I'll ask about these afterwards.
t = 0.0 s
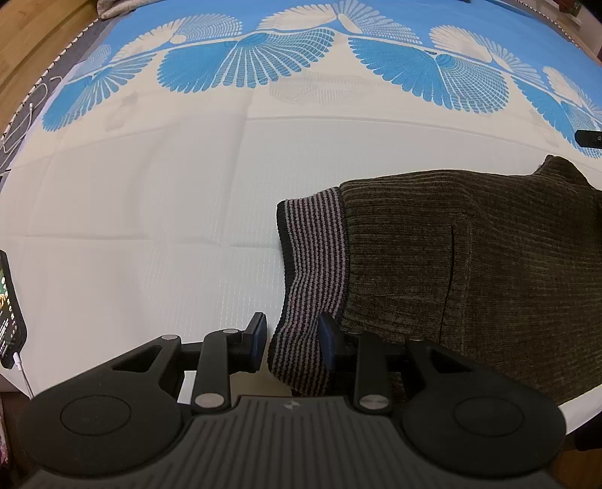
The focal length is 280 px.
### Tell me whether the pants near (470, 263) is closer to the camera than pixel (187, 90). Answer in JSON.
{"result": true}

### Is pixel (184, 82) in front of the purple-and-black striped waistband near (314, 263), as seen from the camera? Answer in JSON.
{"result": false}

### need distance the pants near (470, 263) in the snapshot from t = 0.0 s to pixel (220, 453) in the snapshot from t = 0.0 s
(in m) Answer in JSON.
{"result_m": 0.19}

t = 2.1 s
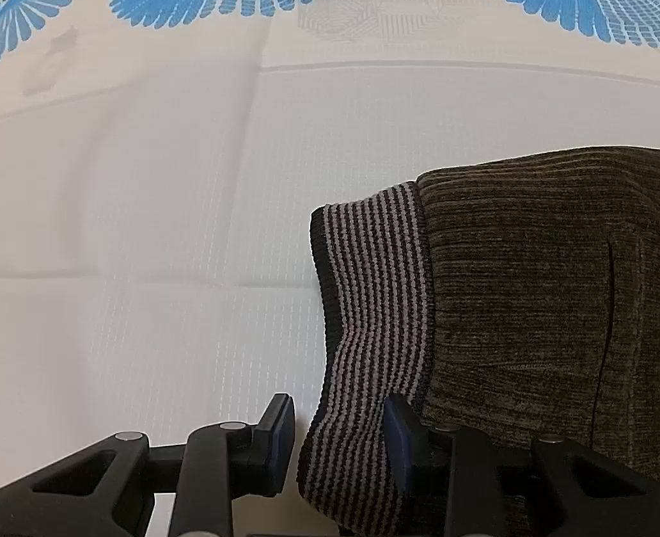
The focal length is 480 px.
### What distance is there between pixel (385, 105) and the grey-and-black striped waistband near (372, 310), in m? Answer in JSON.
{"result_m": 0.14}

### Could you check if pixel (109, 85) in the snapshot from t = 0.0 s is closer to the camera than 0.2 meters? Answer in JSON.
{"result": false}

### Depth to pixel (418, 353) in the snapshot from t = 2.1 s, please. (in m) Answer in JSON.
{"result_m": 0.16}

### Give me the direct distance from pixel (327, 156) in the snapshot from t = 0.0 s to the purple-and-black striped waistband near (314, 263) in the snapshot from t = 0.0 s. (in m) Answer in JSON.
{"result_m": 0.12}

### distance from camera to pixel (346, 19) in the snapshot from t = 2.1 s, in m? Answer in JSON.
{"result_m": 0.29}

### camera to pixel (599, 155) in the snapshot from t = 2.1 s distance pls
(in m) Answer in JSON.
{"result_m": 0.19}

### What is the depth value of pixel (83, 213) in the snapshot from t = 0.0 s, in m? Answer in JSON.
{"result_m": 0.25}

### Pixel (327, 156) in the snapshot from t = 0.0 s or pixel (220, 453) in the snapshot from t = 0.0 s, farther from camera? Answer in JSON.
{"result": "pixel (327, 156) in the snapshot from t = 0.0 s"}

